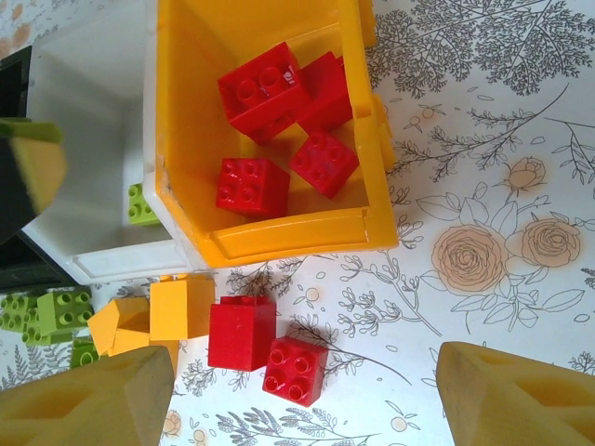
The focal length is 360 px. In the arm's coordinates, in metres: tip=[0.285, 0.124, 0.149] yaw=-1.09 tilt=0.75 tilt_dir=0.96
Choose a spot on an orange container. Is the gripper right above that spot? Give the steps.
Orange container: pixel (279, 240)
Going straight down, the gripper lands at: (393, 325)
Gap right in the image ≈ -0.055 m
Gap up in the image ≈ 0.050 m
Image right, in the arm's axes = (cos(yaw), sin(yaw)) = (cos(-1.09), sin(-1.09)) = (0.462, -0.887)
Image up, in the arm's axes = (-sin(yaw), cos(yaw)) = (0.887, 0.462)
Move = gap right × image right + gap up × image up = -0.055 × (0.462, -0.887) + 0.050 × (0.887, 0.462) = (0.019, 0.072) m
Target = tip + move = (0.285, 0.124) + (0.019, 0.072) = (0.304, 0.196) m
Length of the move = √(0.019² + 0.072²) = 0.074 m
Lined up (within 0.02 m)? 0.074 ≥ 0.02, so no
